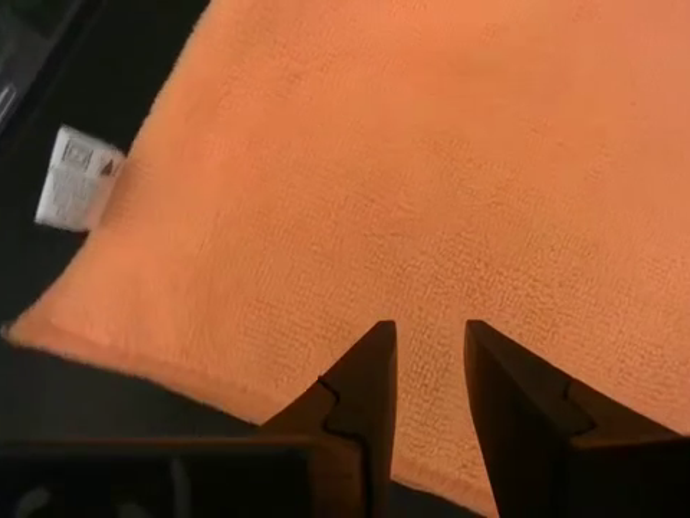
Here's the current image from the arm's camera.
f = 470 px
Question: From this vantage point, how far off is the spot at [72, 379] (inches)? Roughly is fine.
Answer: Approx. 5 in.

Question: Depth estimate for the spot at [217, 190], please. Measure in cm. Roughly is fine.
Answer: Approx. 14 cm.

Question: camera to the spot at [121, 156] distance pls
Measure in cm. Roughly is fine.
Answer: Approx. 14 cm.

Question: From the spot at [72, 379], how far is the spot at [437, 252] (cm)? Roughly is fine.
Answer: Approx. 11 cm.

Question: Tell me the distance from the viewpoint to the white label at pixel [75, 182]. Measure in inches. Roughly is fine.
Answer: Approx. 5 in.

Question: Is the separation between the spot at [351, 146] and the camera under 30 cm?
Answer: Yes.

